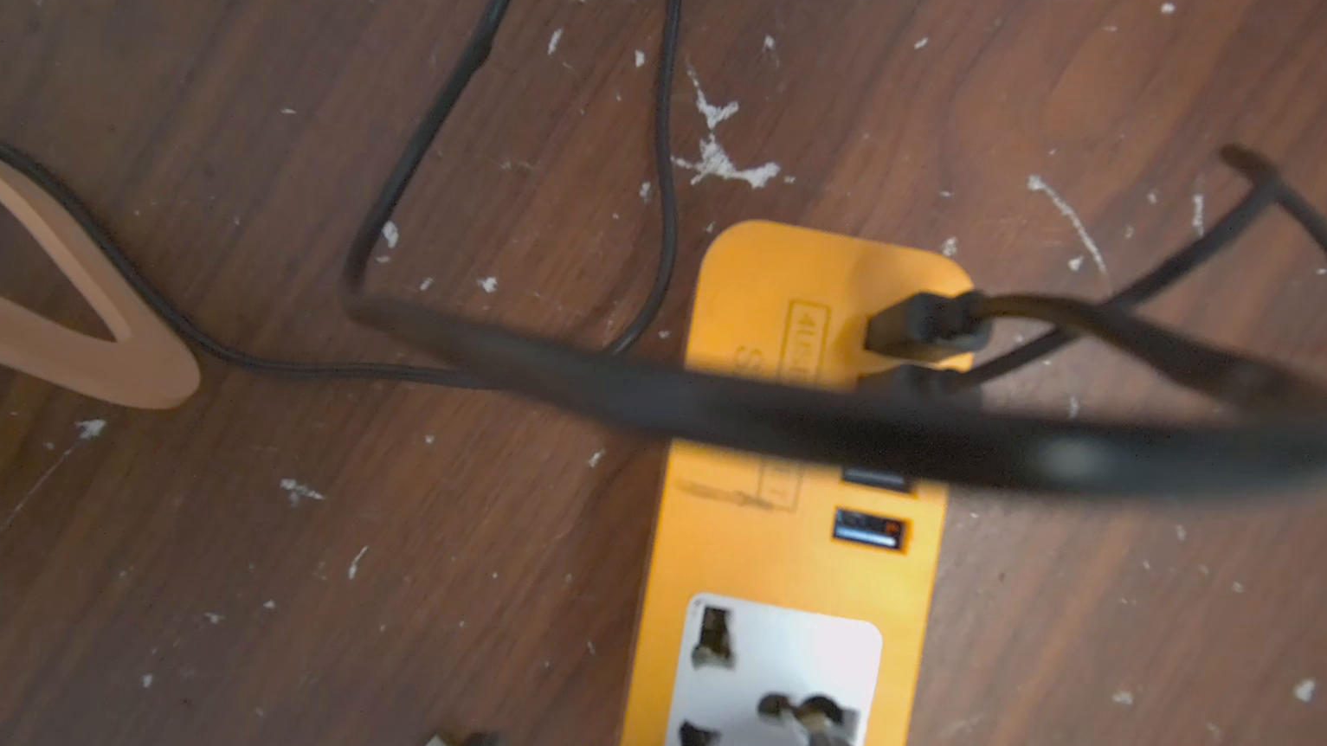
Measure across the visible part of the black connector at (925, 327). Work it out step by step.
Physical size ≈ 2.0 cm
Edges: (866, 328), (988, 326)
Apparent size = √((988 − 866)² + (328 − 326)²) = 122 px
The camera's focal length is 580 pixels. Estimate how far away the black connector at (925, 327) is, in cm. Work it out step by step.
Distance = focal length × physical size / apparent size = 580 × 2.0 / 122 = 9.5 cm
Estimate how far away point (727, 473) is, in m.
0.11
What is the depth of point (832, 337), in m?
0.10
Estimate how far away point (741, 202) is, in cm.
14.5
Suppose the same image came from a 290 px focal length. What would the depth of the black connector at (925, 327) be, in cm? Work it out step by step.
Distance = focal length × physical size / apparent size = 290 × 2.0 / 122 = 4.8 cm
